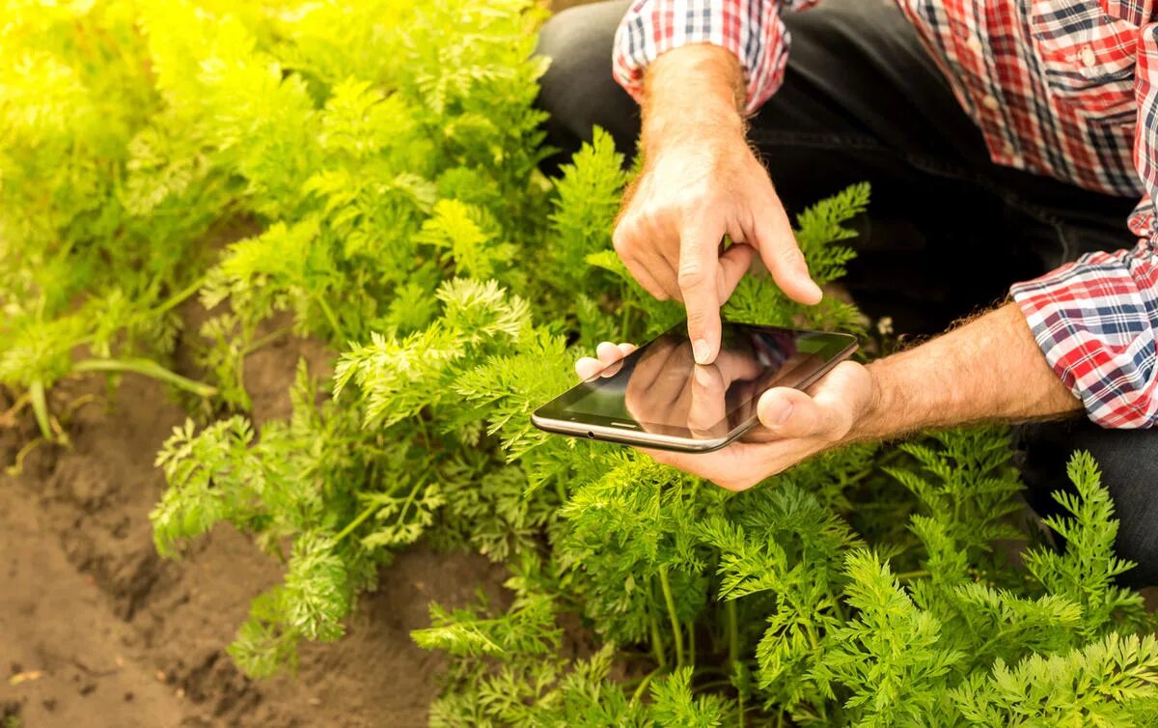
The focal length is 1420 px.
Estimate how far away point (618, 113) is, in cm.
111.6
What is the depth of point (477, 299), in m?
0.890
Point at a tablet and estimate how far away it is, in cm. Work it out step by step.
Position in the image: (691, 388)
Edge pixels: (537, 426), (856, 345)
Size in the image = √((856 - 537)² + (426 - 345)²) = 329 px
Actual size ≈ 18.5 cm
Depth = focal length · actual size / size in the image = 1420 · 18.5 / 329 = 79.8 cm
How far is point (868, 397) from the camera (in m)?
0.800
